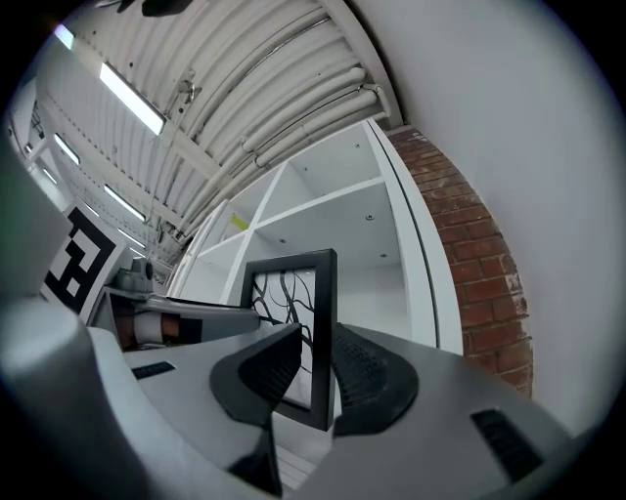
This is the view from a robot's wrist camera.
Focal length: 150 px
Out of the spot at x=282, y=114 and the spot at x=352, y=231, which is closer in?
The spot at x=352, y=231.
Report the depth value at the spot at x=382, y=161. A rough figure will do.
About 19 cm.
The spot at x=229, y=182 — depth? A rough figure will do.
About 132 cm.
